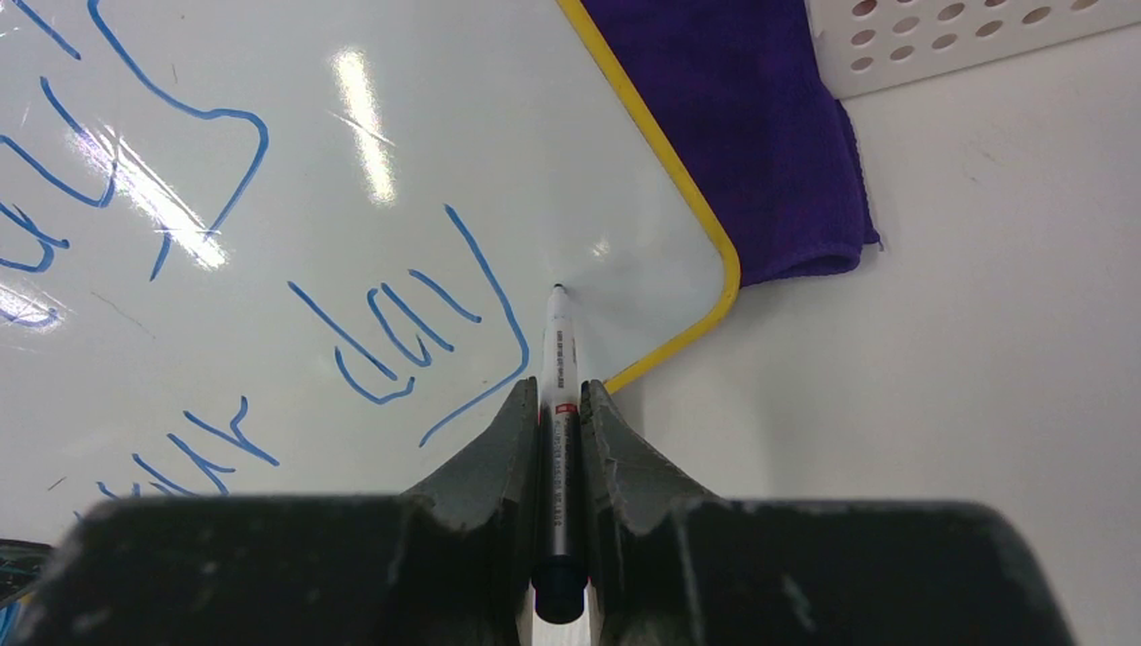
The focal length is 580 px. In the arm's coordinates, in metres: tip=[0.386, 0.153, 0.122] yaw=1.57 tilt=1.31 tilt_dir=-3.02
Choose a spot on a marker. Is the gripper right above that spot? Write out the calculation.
Marker: pixel (557, 384)
Going straight down, the gripper lands at: (561, 390)
Gap right in the picture ≈ 0.004 m
Gap up in the picture ≈ -0.001 m
Picture right, in the arm's axes = (cos(yaw), sin(yaw)) = (cos(1.57), sin(1.57)) = (0.001, 1.000)
Picture up, in the arm's axes = (-sin(yaw), cos(yaw)) = (-1.000, 0.001)
Move = gap right × picture right + gap up × picture up = 0.004 × (0.001, 1.000) + (-0.001) × (-1.000, 0.001) = (0.001, 0.004) m
Goal = tip + move = (0.386, 0.153) + (0.001, 0.004) = (0.387, 0.157) m
Distance to move = √(0.001² + 0.004²) = 0.004 m
Lined up (within 0.02 m)? 0.004 < 0.02, so yes
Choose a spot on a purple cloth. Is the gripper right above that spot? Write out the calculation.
Purple cloth: pixel (754, 133)
Going straight down, the gripper lands at: (561, 390)
Gap right in the picture ≈ 0.052 m
Gap up in the picture ≈ 0.139 m
Picture right, in the arm's axes = (cos(yaw), sin(yaw)) = (cos(1.57), sin(1.57)) = (0.001, 1.000)
Picture up, in the arm's axes = (-sin(yaw), cos(yaw)) = (-1.000, 0.001)
Move = gap right × picture right + gap up × picture up = 0.052 × (0.001, 1.000) + 0.139 × (-1.000, 0.001) = (-0.139, 0.052) m
Goal = tip + move = (0.386, 0.153) + (-0.139, 0.052) = (0.247, 0.205) m
Distance to move = √((-0.139)² + 0.052²) = 0.148 m
Lined up (within 0.02 m)? 0.148 ≥ 0.02, so no
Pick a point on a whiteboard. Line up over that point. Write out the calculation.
Whiteboard: pixel (404, 162)
Going straight down, the gripper lands at: (561, 390)
Gap right in the picture ≈ -0.050 m
Gap up in the picture ≈ 0.080 m
Picture right, in the arm's axes = (cos(yaw), sin(yaw)) = (cos(1.57), sin(1.57)) = (0.001, 1.000)
Picture up, in the arm's axes = (-sin(yaw), cos(yaw)) = (-1.000, 0.001)
Move = gap right × picture right + gap up × picture up = -0.050 × (0.001, 1.000) + 0.080 × (-1.000, 0.001) = (-0.080, -0.050) m
Goal = tip + move = (0.386, 0.153) + (-0.080, -0.050) = (0.306, 0.103) m
Distance to move = √((-0.080)² + (-0.050)²) = 0.094 m
Lined up before the move (within 0.02 m)? 0.094 ≥ 0.02, so no
